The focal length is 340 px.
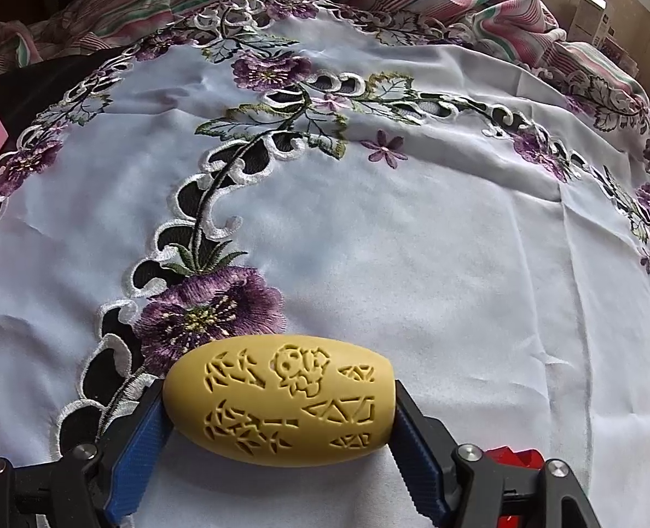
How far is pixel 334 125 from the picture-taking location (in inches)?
7.85

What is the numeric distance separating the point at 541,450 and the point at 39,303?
0.802 ft

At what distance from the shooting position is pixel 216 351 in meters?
0.095

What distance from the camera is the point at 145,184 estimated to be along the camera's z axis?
161mm

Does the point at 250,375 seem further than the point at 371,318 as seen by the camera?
No

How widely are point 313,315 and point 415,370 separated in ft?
0.156

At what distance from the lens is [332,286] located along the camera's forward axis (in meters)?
0.143

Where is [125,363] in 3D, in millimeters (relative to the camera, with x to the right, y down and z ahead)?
(-77, 38, 110)

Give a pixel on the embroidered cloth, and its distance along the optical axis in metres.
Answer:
[393, 239], 0.162 metres

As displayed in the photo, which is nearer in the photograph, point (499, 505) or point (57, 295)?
point (499, 505)

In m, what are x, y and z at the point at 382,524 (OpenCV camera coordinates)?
(0.024, 0.092, 0.093)

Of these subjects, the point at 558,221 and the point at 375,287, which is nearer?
the point at 375,287

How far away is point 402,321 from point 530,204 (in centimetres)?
13.7

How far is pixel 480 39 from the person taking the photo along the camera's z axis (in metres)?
0.291

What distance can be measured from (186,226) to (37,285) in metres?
0.084

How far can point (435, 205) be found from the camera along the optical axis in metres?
0.179

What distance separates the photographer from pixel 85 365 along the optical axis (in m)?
0.106

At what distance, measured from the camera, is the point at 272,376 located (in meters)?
0.090

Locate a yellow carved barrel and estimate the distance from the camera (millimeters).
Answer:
[284, 436], 84 millimeters
